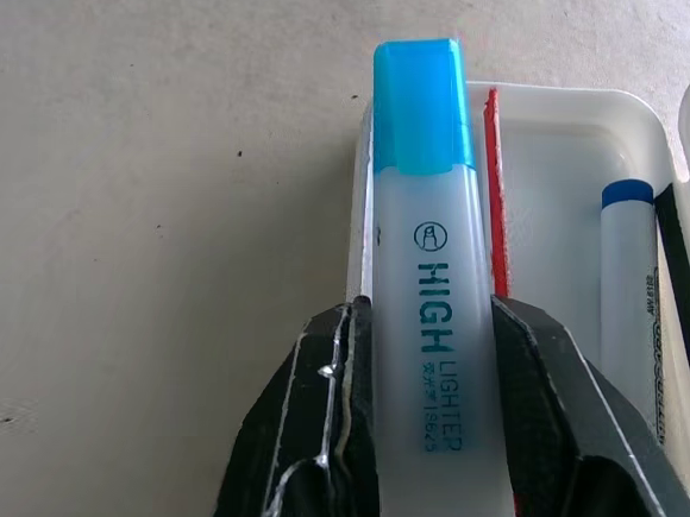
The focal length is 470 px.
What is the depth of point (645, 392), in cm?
11.1
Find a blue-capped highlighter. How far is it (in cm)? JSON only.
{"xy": [424, 338], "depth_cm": 8.9}
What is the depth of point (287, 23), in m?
0.16
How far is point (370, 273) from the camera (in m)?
0.11
